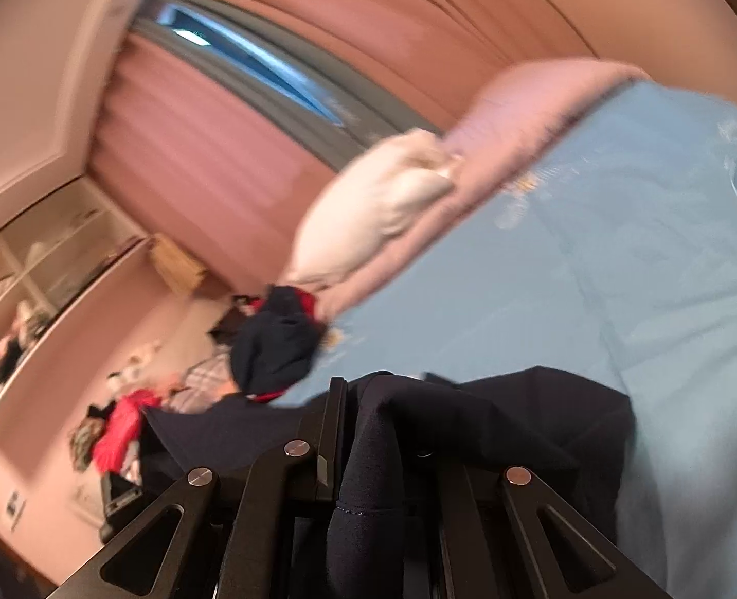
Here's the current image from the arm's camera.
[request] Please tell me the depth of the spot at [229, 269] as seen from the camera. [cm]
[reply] roughly 177.1 centimeters
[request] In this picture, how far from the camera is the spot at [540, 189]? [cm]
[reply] roughly 43.3 centimeters
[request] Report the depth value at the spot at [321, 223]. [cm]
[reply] roughly 76.0 centimeters
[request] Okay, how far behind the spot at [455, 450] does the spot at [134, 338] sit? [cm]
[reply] roughly 135.7 centimeters
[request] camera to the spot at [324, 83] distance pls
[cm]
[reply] roughly 110.1 centimeters
